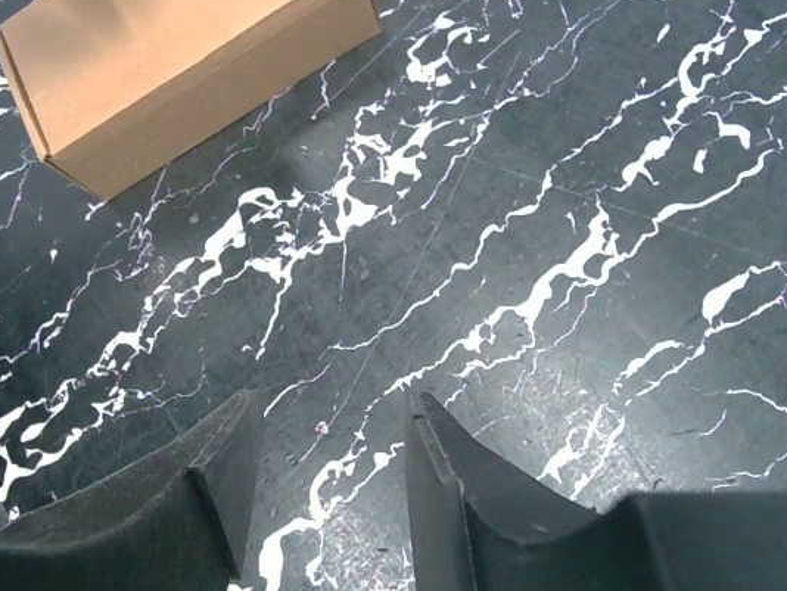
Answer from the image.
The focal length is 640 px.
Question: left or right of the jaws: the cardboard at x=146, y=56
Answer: left

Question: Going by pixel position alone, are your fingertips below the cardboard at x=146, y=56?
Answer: Yes.

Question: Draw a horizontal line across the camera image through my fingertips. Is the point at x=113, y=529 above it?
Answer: No.

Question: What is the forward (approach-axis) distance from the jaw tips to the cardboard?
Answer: I'd say 8.6 in.

